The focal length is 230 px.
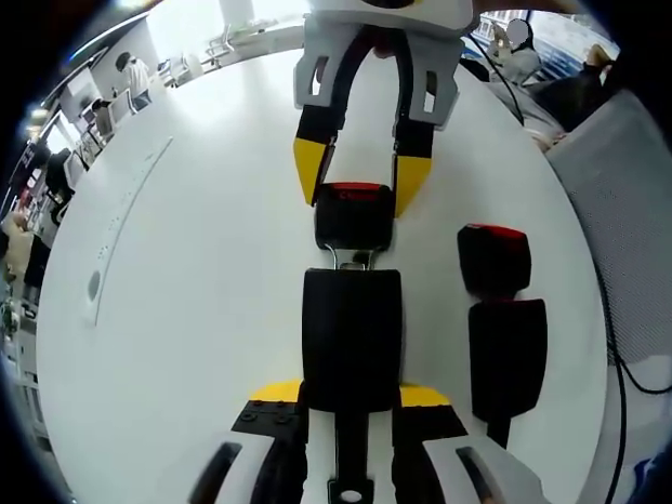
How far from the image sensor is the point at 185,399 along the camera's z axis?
0.113 metres

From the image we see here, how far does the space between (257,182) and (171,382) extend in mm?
182

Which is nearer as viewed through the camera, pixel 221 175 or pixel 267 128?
pixel 221 175

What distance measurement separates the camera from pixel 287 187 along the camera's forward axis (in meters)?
0.184

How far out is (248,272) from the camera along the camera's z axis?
153 mm

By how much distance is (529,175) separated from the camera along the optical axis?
7.30 inches

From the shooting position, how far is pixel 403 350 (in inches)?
4.86

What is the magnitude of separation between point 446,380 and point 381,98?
31.3 cm

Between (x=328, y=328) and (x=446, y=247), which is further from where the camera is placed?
(x=446, y=247)

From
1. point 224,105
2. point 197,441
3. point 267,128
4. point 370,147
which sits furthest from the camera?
point 224,105

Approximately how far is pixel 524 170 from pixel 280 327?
0.299m

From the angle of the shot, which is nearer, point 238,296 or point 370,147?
point 238,296

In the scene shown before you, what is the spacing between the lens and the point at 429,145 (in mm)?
121

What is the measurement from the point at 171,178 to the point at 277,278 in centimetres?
20.4

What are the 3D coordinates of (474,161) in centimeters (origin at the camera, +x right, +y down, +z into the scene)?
(14.0, -9.6, 19.1)

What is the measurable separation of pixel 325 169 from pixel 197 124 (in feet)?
0.921

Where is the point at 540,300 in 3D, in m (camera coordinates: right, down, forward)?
(0.129, 0.027, 0.099)

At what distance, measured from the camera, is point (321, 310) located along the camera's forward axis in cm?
10.8

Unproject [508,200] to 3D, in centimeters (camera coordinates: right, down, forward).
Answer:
(16.2, -5.3, 16.9)

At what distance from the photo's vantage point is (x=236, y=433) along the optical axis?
0.056 metres

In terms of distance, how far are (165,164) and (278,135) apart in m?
0.171

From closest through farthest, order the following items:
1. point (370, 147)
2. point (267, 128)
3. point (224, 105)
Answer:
point (370, 147), point (267, 128), point (224, 105)

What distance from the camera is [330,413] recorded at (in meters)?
0.111
